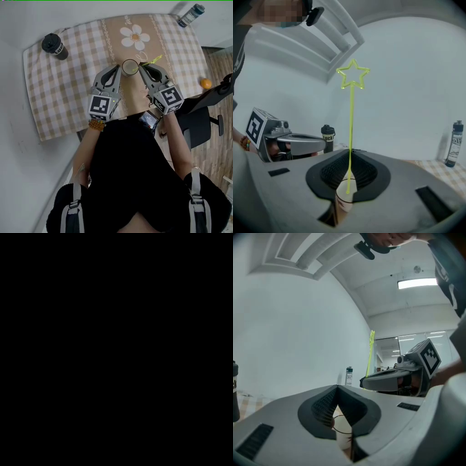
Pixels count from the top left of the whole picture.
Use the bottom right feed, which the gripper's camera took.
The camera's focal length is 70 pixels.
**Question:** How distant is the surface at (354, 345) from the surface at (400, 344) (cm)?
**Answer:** Somewhere around 215.0 cm.

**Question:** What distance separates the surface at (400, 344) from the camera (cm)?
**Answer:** Its depth is about 228.0 cm.

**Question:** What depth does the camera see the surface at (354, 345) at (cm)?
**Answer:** 111.0 cm or so.

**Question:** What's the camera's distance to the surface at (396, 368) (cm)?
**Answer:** Roughly 17.9 cm from the viewpoint.

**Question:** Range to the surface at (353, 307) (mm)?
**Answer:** It's about 1315 mm away.

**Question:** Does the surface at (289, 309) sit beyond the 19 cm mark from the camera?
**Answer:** yep

